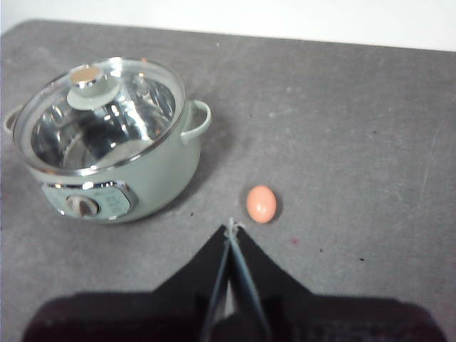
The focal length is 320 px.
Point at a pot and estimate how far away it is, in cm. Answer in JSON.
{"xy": [153, 174], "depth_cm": 42.1}
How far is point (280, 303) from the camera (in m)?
0.060
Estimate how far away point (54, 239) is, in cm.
47.9
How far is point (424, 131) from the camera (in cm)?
54.7
